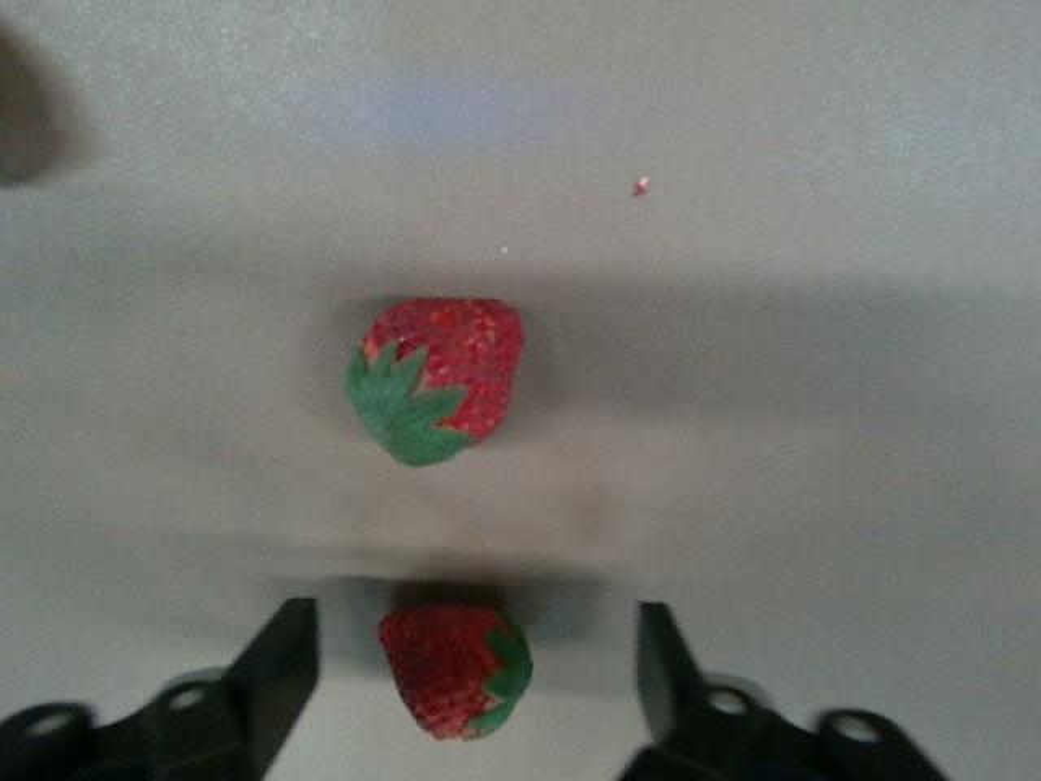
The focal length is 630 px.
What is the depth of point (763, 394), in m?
0.145
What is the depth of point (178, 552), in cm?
15.7
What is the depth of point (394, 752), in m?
0.178
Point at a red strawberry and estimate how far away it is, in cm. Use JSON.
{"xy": [461, 659], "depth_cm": 14.8}
